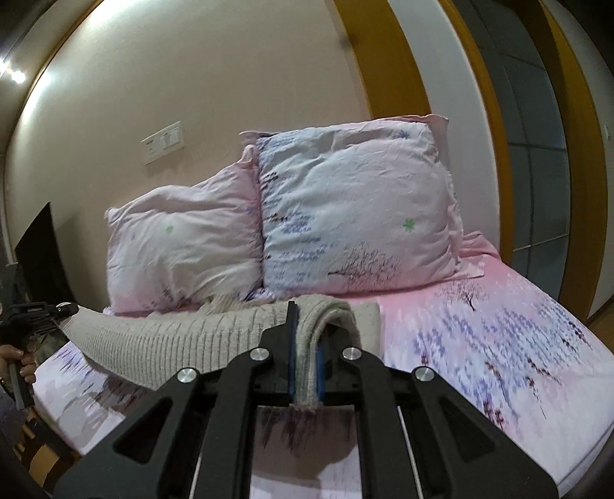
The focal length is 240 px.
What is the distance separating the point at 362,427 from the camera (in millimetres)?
51

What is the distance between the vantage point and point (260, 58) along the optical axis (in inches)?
18.47

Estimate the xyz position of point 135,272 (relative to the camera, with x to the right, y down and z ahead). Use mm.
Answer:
(-439, 57, 489)

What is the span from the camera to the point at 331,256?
440 millimetres

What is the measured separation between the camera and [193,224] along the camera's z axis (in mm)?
479

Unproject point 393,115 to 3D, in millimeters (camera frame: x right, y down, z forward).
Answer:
(211, -326, 474)

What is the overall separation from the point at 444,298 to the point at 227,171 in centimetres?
53.0

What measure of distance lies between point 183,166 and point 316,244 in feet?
1.489

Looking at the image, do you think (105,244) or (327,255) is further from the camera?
(105,244)

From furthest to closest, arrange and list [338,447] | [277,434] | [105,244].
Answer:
[105,244], [277,434], [338,447]

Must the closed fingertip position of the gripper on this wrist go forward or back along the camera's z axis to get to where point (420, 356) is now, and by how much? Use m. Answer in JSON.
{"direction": "forward", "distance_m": 0.135}

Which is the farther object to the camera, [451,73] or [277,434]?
[451,73]

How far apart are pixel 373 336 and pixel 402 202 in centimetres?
24.6

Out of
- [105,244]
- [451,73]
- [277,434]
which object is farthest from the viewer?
[105,244]

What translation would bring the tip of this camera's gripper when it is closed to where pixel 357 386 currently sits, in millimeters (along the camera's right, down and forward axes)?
(16, 8, -62)

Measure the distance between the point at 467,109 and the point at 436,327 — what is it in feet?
1.876

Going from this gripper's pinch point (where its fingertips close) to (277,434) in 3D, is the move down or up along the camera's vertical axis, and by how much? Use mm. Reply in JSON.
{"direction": "down", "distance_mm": 161}

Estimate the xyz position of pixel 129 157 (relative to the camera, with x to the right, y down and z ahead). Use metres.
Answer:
(-0.595, -0.313, 0.580)

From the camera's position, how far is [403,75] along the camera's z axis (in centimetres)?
43.4

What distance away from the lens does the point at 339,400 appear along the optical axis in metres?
0.067

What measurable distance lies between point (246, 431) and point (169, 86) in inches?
32.50

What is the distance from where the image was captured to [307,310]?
10.5cm

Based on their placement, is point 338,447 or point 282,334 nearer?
point 282,334

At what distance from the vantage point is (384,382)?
63mm

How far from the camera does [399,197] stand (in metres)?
0.407

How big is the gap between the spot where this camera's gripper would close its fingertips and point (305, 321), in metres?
0.031

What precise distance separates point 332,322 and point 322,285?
1.157 feet
